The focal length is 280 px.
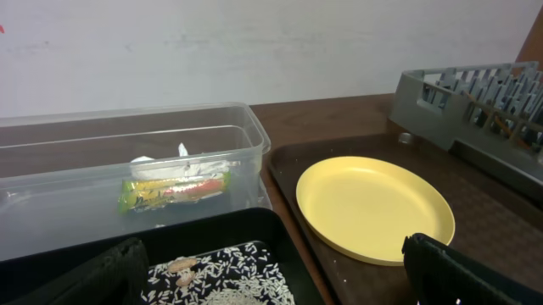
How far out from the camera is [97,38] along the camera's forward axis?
469 mm

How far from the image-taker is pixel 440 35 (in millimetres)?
698

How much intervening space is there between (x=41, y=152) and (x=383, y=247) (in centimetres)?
40.8

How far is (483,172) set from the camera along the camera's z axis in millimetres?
437

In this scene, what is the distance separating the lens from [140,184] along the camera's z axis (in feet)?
0.820

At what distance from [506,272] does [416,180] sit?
13.3 centimetres

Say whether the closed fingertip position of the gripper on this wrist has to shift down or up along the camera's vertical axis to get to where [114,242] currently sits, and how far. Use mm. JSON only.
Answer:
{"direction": "down", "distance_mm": 45}

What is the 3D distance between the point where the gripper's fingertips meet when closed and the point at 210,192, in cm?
19.6

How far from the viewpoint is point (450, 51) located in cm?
73.5

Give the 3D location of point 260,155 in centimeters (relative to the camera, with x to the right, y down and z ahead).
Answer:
(-1.3, 0.2, 27.5)

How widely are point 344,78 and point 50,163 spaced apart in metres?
0.590

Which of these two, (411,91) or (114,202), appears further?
(411,91)

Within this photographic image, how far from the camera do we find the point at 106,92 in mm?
515

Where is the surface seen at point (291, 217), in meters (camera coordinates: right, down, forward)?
(0.021, 0.077, 0.332)

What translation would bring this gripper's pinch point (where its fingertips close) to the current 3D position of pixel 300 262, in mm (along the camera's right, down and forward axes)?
(24, 60, 141)

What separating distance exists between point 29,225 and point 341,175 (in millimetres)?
352

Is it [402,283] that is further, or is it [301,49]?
[301,49]

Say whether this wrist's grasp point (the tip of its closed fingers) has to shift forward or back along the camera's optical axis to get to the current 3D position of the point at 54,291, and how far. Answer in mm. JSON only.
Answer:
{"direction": "back", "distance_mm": 32}

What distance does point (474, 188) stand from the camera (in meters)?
0.396

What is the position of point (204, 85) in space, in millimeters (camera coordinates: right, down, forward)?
(-144, -140, 566)

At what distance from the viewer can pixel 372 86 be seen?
2.320 feet

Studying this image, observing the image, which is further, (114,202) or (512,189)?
(512,189)

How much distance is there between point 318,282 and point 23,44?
56.7 cm

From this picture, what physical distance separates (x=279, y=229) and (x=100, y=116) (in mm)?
252

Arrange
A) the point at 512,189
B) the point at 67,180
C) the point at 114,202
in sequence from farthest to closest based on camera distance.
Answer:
the point at 512,189
the point at 114,202
the point at 67,180

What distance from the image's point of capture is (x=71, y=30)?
45.3 centimetres

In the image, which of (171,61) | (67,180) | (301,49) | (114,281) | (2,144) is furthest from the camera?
(301,49)
